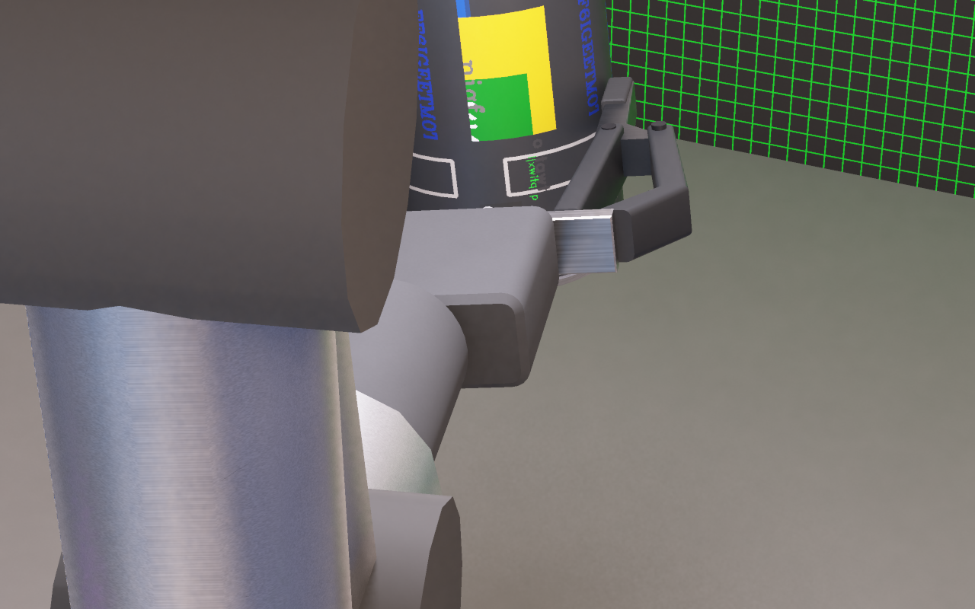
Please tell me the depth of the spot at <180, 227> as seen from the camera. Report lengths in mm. 405 mm
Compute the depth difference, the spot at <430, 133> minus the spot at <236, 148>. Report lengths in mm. 437 mm
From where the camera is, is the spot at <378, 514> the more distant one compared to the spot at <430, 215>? No
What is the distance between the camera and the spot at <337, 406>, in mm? 471 mm
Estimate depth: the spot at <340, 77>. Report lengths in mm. 396 mm
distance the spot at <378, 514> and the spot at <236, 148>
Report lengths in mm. 160 mm
